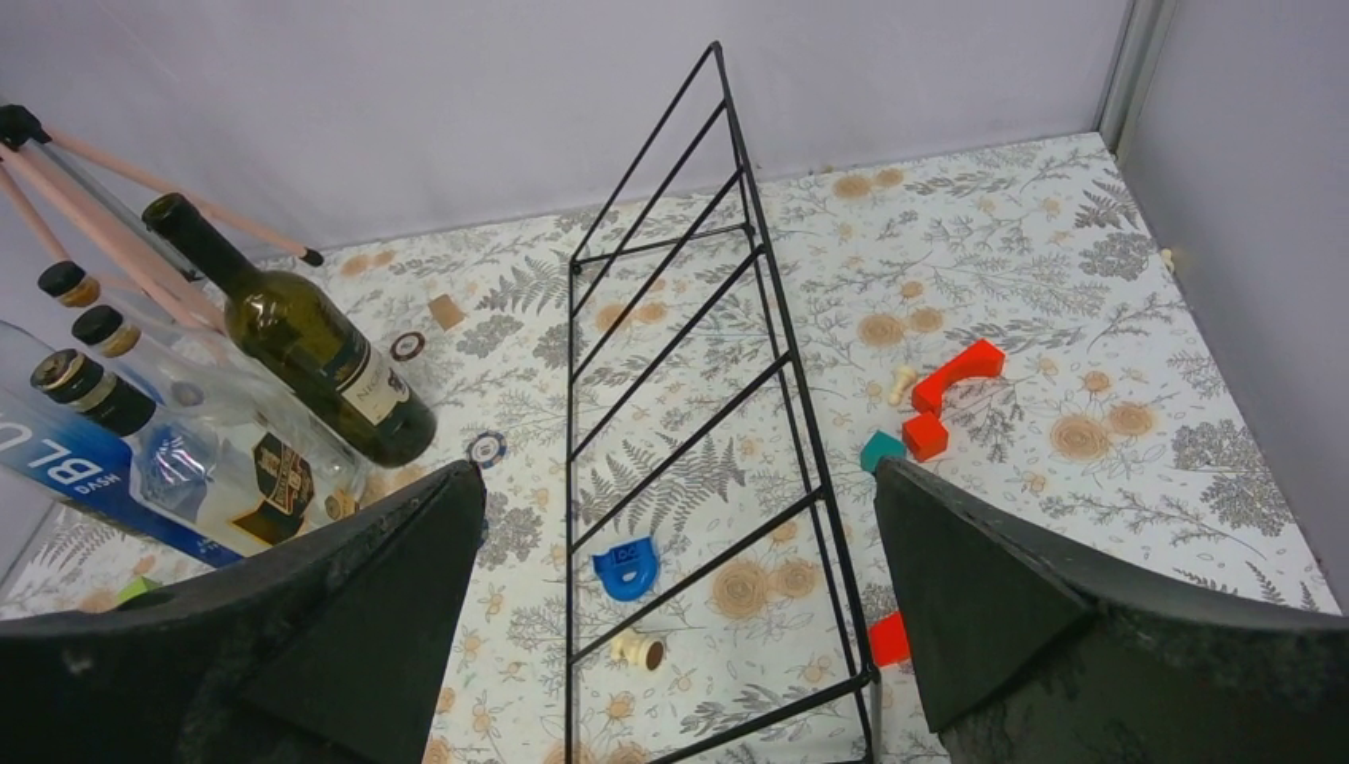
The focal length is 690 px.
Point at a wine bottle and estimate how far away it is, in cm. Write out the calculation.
Location: (212, 393)
Edge pixels: (73, 324), (366, 467)
Size in pixels = sqrt((366 - 73)^2 + (467 - 324)^2) = 326 px
Physical size: about 26.0 cm
Depth = focal length * physical size / size in pixels = 690 * 26.0 / 326 = 55.0 cm
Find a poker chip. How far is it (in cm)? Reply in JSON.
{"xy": [489, 444], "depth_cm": 64.3}
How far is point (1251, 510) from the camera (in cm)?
45.8
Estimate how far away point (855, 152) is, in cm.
75.9
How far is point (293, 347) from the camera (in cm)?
51.8
